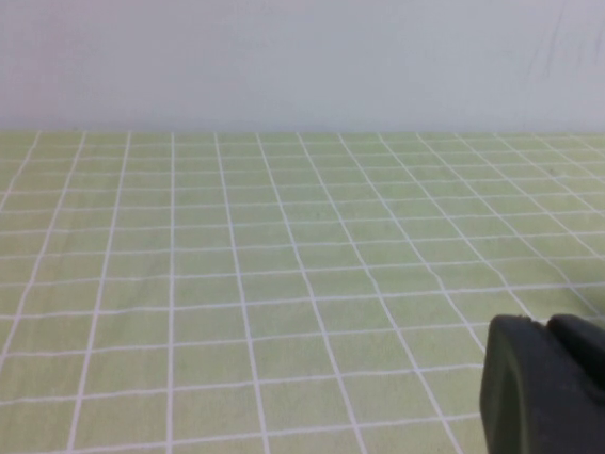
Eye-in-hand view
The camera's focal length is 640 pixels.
Need the farther of the spot at pixel (309, 362) and the spot at pixel (200, 195) from the camera.
Answer: spot at pixel (200, 195)
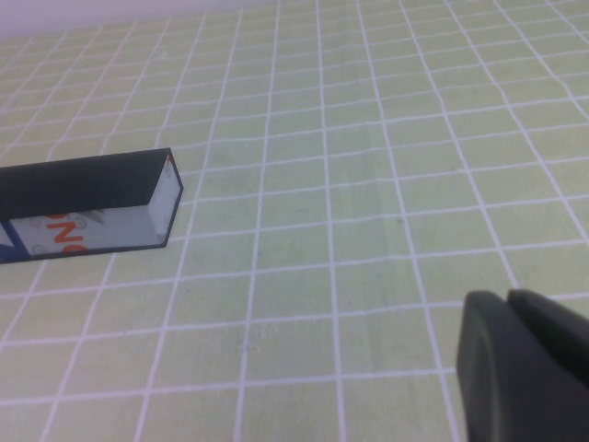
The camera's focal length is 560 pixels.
Need the farther of the spot at pixel (352, 284) and the spot at pixel (241, 403) from the camera.
Answer: spot at pixel (352, 284)
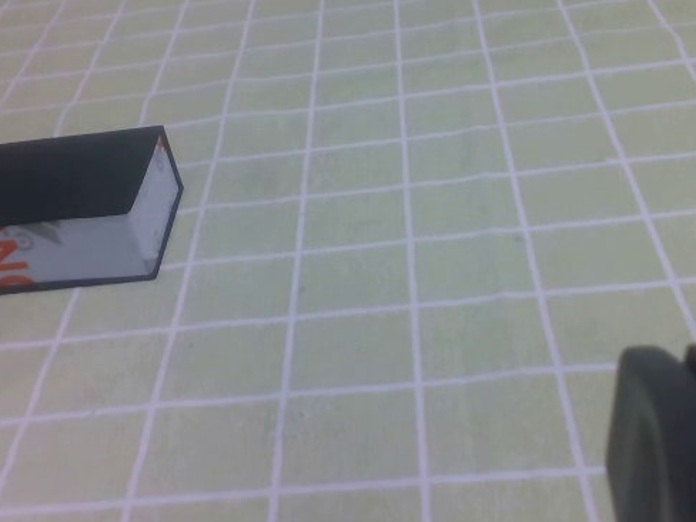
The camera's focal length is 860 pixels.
Need the farther of the spot at pixel (615, 273) and the spot at pixel (97, 104) from the camera.
Answer: spot at pixel (97, 104)
